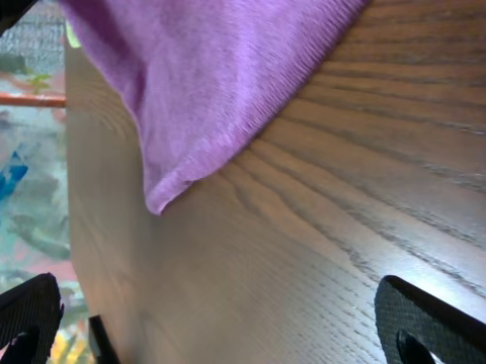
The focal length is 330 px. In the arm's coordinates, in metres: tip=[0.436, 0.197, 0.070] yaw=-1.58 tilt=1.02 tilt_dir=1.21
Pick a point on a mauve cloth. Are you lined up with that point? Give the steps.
Mauve cloth: pixel (207, 62)
Spot straight below the gripper: (373, 250)
Gap right in the image ≈ -0.127 m
Gap up in the image ≈ 0.099 m
Image right, in the arm's axes = (cos(yaw), sin(yaw)) = (cos(-1.58), sin(-1.58)) = (-0.009, -1.000)
Image up, in the arm's axes = (-sin(yaw), cos(yaw)) = (1.000, -0.009)
Move = gap right · image right + gap up · image up = -0.127 · (-0.009, -1.000) + 0.099 · (1.000, -0.009) = (0.100, 0.126) m
Target = tip + move = (0.436, 0.197) + (0.100, 0.126) = (0.536, 0.323) m
Length of the move = √(0.100² + 0.126²) = 0.161 m
Lined up (within 0.02 m)? 0.161 ≥ 0.02, so no
